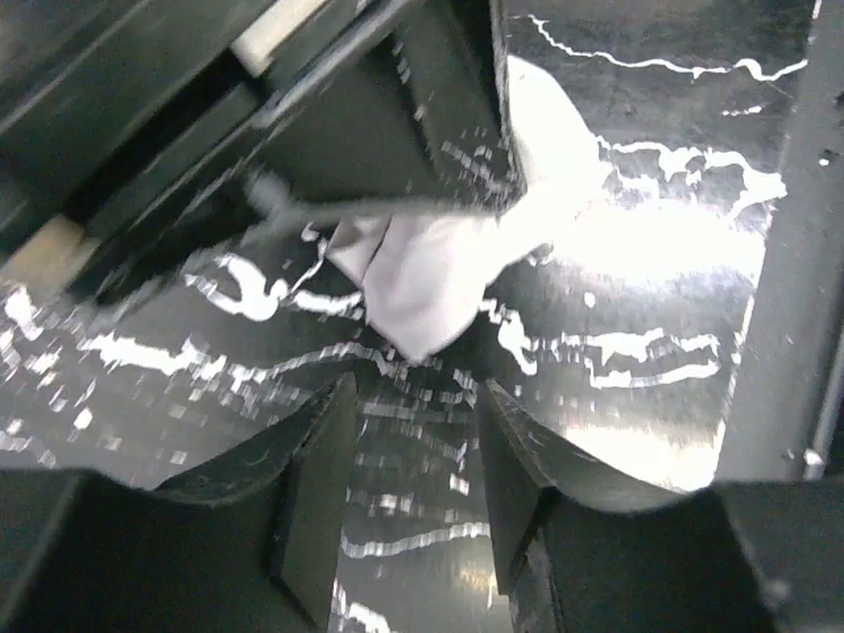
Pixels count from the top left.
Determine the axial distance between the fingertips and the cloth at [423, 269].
around 31 millimetres
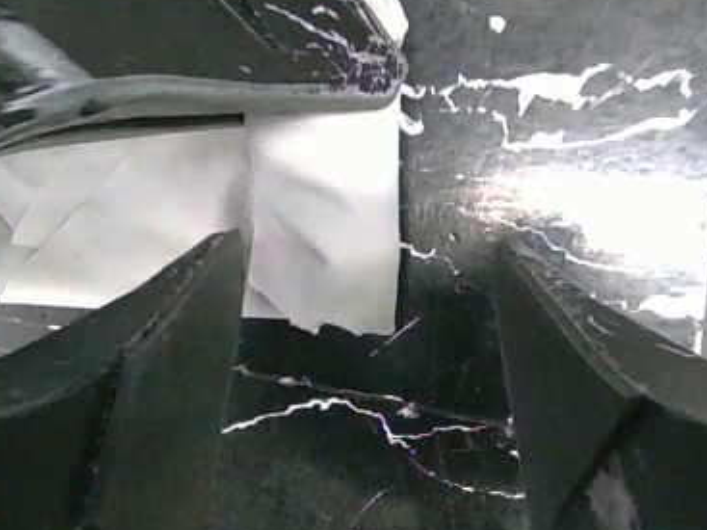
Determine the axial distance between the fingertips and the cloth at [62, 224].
around 30 millimetres
